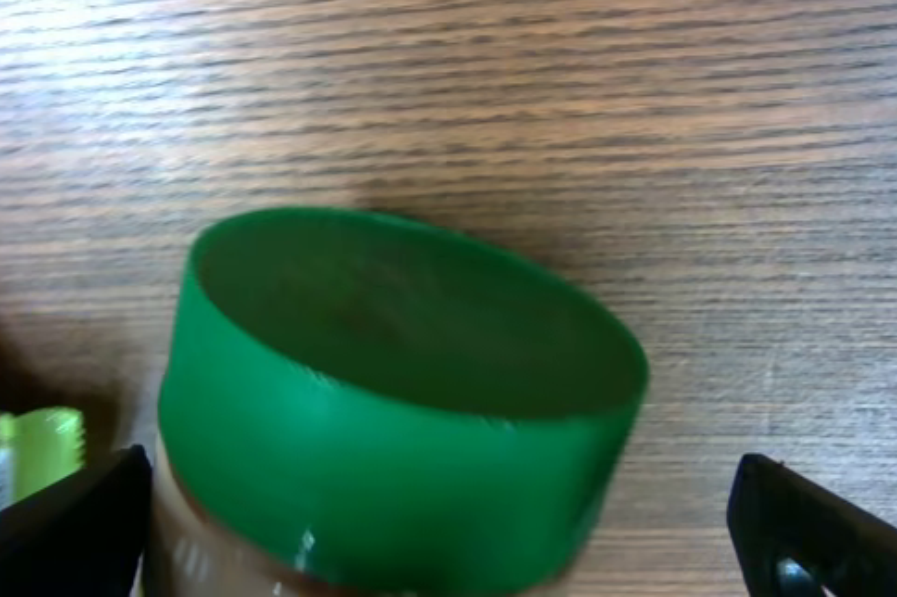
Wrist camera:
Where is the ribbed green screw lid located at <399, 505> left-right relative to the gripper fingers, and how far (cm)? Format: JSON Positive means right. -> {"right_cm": -0.4}
